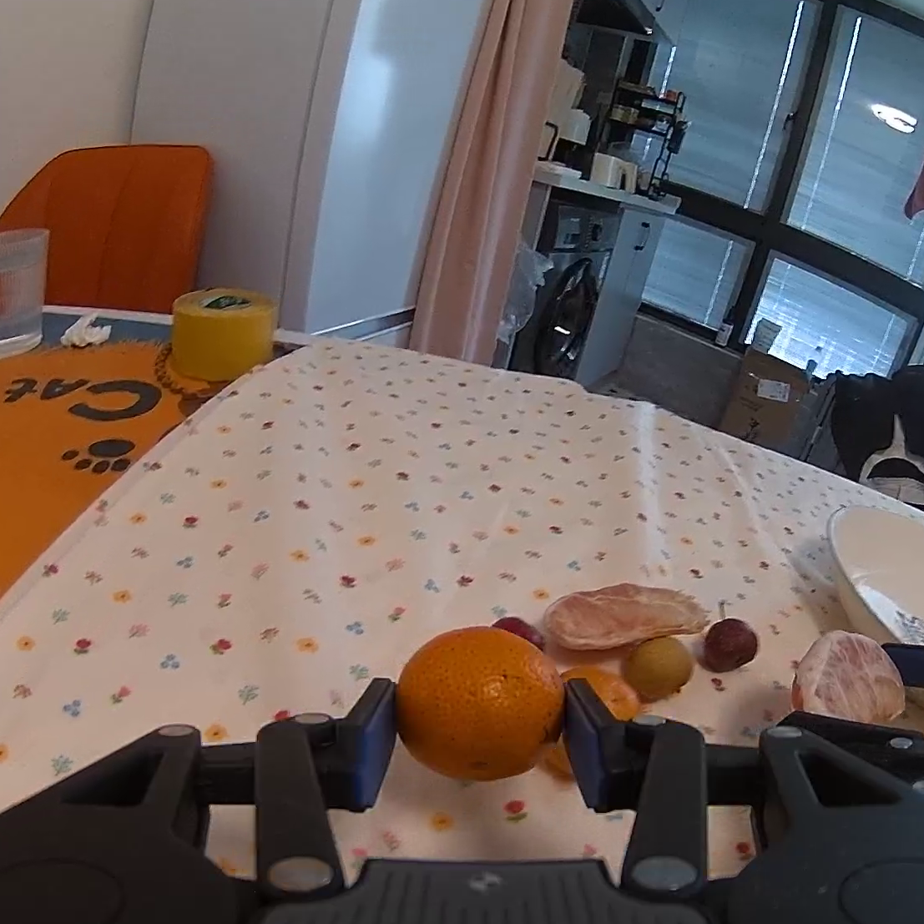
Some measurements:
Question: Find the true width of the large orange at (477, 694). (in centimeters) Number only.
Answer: 3.8

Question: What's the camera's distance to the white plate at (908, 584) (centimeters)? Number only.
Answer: 36.8

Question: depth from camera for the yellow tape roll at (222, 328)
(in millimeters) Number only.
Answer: 392

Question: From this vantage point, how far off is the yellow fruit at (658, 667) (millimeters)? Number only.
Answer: 242

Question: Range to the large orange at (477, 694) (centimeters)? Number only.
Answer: 13.2

